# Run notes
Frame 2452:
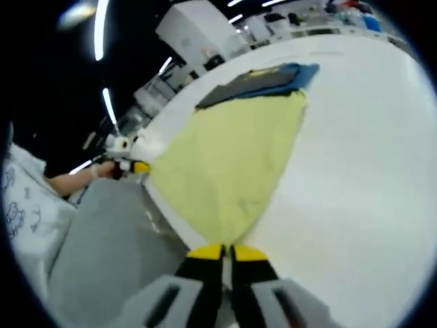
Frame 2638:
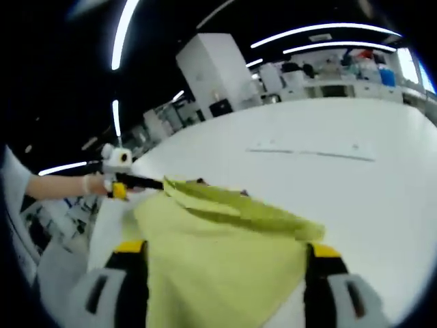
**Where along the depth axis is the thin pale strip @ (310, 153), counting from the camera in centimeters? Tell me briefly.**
The distance between the lens and the thin pale strip @ (310, 153) is 23.1 centimeters.

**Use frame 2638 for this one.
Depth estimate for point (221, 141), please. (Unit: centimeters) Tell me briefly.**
The camera is separated from point (221, 141) by 50.1 centimeters.

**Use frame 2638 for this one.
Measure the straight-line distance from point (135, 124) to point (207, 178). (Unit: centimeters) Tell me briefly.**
The distance from point (135, 124) to point (207, 178) is 585.8 centimeters.

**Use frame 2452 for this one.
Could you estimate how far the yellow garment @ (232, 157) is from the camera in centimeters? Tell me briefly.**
The yellow garment @ (232, 157) sits 18.6 centimeters from the camera.

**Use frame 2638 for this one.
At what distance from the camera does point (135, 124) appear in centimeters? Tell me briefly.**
The depth of point (135, 124) is 455.9 centimeters.

